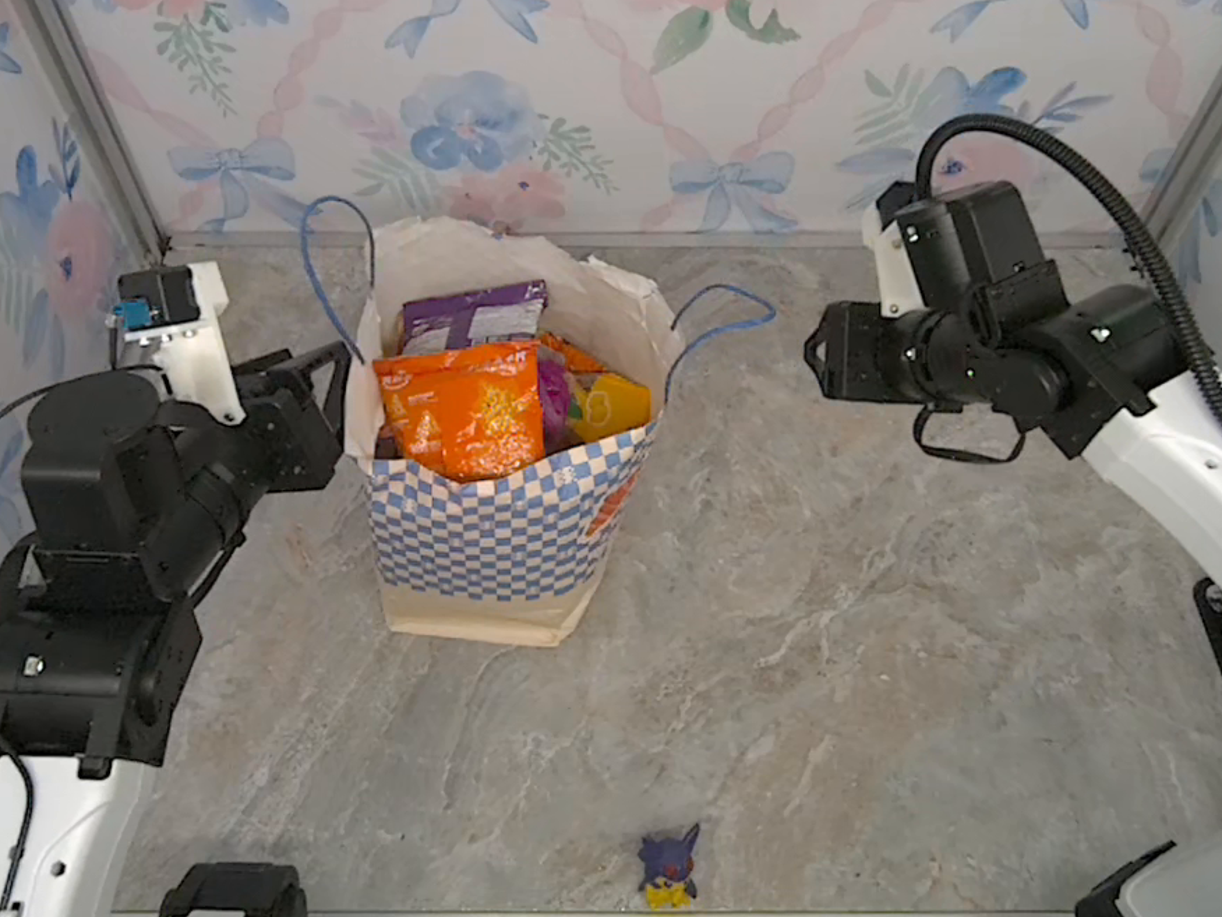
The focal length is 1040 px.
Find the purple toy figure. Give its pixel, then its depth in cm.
(667, 864), 75.9 cm
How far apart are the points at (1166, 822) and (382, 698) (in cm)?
64.6
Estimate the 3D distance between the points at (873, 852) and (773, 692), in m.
0.142
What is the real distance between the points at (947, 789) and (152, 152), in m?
1.025
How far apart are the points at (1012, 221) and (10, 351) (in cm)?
89.8
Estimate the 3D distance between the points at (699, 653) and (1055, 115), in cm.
70.3
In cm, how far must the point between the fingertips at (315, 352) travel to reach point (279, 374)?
8.5
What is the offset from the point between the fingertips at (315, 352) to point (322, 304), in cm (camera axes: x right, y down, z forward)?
-1.7, -3.4, 8.2
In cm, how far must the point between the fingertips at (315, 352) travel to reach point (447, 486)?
13.1
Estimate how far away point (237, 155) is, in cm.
118.0
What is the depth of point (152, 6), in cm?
103.7
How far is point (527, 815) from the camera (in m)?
0.830
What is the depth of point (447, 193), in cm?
121.7
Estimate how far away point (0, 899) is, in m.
0.410
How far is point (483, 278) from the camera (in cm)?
93.5
